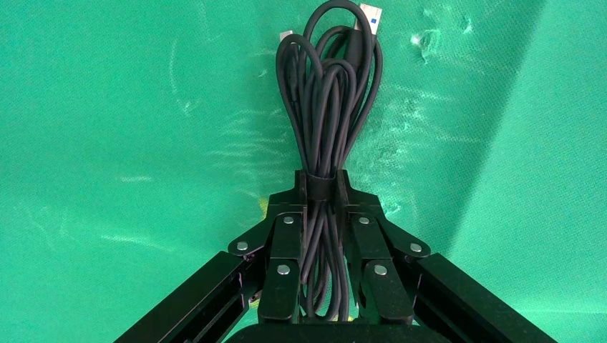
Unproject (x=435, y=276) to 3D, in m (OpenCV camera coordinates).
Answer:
(0.040, 0.031, 0.094)

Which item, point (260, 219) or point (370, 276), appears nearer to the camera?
point (370, 276)

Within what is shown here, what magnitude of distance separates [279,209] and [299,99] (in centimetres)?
5.7

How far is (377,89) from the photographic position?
0.517 feet

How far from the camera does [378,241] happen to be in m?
0.11

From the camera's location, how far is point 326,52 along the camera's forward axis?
0.525 ft

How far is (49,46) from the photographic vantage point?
0.17 m

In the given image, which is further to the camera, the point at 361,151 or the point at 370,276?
the point at 361,151

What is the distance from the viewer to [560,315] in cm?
19.0

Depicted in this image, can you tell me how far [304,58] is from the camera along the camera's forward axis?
0.15 m

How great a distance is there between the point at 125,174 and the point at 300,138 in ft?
0.37

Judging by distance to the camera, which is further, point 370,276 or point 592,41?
point 592,41

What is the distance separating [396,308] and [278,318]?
0.100 feet

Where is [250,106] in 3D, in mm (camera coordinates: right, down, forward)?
(-30, -38, 175)

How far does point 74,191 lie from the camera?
0.632ft

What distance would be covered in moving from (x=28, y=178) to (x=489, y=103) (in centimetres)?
27.5

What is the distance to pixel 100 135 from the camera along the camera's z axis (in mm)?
184

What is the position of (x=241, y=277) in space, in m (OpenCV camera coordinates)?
(-0.020, 0.033, 0.101)

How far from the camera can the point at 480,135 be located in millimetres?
170

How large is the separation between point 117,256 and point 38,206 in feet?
0.19
